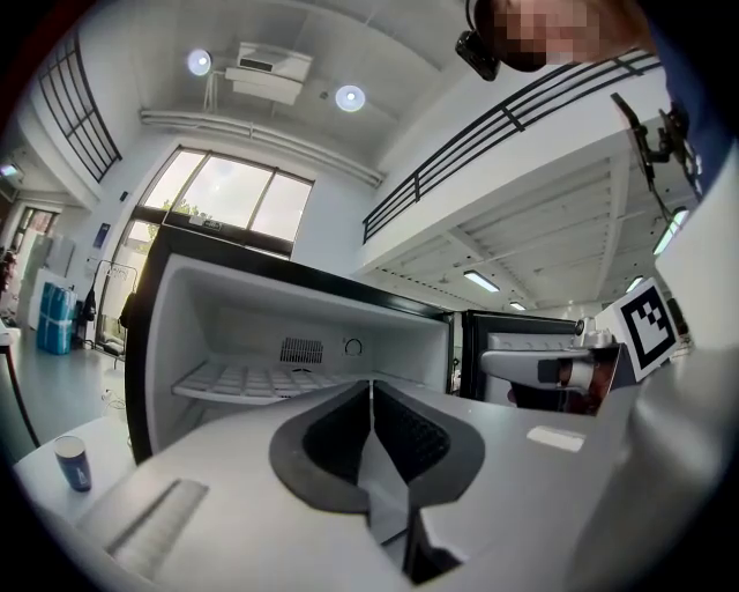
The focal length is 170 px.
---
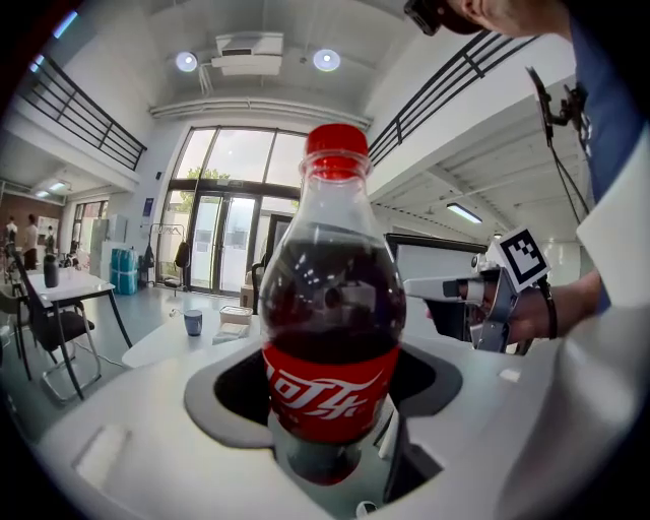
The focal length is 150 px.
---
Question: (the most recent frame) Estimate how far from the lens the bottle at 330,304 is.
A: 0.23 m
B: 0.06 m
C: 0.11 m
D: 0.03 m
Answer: B

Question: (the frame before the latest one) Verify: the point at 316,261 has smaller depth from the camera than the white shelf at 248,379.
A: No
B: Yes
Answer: A

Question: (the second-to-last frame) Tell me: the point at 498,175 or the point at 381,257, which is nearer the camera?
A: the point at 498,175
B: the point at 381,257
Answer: A

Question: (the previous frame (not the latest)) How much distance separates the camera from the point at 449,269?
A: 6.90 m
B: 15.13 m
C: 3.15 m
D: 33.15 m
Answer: C

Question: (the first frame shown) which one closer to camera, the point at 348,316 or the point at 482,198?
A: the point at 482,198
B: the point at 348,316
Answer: B

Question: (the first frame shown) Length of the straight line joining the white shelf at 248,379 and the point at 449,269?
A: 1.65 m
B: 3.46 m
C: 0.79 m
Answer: B

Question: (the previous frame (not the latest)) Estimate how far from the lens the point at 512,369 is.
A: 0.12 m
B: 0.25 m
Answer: A

